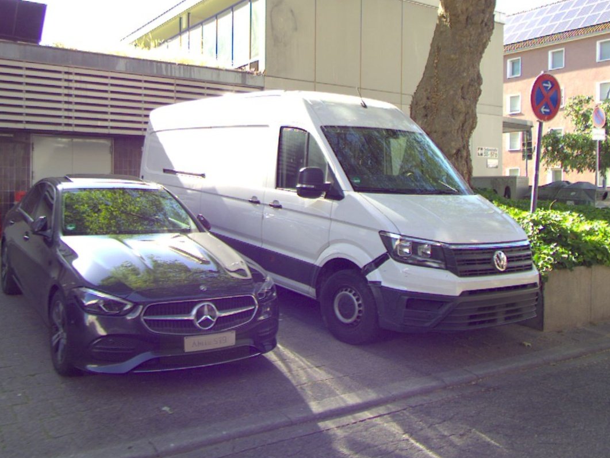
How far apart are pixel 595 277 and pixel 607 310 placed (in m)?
0.54

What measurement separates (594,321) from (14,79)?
10.9 m

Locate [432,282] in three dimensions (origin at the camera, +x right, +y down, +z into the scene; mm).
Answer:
(1063, 434, 5128)

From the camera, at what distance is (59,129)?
1172 centimetres

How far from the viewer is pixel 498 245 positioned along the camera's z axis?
5.65 meters

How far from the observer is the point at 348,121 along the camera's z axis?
20.7ft

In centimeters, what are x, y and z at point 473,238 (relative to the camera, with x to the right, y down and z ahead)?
(149, 7, 542)

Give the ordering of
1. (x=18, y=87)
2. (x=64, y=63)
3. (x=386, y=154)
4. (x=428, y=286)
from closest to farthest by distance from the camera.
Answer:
1. (x=428, y=286)
2. (x=386, y=154)
3. (x=18, y=87)
4. (x=64, y=63)

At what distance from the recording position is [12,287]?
6401mm

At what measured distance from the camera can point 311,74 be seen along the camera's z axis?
50.1ft

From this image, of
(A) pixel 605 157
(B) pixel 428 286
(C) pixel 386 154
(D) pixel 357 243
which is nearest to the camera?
(B) pixel 428 286

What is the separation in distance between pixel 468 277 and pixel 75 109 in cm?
914

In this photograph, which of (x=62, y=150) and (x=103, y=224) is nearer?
(x=103, y=224)

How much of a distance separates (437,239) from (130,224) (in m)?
3.34

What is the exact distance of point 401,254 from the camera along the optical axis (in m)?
5.29

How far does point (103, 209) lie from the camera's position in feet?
23.4

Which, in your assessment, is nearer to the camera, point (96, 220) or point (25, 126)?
point (96, 220)

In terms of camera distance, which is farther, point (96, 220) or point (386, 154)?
point (386, 154)

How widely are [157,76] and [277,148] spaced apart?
23.3 feet

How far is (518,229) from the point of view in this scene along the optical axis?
653 cm

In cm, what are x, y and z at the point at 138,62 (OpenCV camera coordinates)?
(-371, -358, 1210)

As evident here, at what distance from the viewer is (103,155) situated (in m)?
12.7

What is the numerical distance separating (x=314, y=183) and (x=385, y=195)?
2.37 feet
